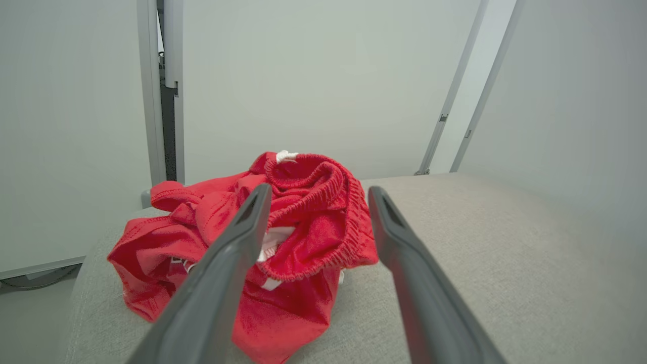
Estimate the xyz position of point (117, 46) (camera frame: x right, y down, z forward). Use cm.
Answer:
(-38.1, -25.4, 44.7)

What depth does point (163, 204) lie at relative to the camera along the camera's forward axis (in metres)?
0.21

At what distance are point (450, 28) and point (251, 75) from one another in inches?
29.54

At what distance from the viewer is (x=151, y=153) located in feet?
1.85

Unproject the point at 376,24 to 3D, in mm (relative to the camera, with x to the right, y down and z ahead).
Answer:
(163, -458, 707)

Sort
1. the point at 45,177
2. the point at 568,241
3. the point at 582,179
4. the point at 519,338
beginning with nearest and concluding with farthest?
1. the point at 519,338
2. the point at 568,241
3. the point at 45,177
4. the point at 582,179

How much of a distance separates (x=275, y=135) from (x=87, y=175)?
1.418ft

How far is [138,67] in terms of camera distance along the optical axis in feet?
1.58

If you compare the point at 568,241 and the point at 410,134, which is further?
the point at 410,134

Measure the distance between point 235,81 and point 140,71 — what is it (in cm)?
18.8

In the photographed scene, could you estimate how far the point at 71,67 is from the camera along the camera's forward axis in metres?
0.42

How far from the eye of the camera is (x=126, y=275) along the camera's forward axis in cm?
19.2

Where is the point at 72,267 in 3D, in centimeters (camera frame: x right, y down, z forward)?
(-60.2, 20.8, 57.4)

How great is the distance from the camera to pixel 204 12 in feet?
1.62

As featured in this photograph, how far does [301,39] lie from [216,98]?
26.1 centimetres

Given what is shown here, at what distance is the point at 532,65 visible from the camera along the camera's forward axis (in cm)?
74.9

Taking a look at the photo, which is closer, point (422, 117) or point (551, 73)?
point (551, 73)

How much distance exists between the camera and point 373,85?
0.81 metres

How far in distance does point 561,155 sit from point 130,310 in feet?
3.41

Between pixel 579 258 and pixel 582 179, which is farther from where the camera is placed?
pixel 582 179

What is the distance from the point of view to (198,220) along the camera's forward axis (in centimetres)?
18.2

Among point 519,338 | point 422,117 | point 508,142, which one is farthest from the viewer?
point 422,117
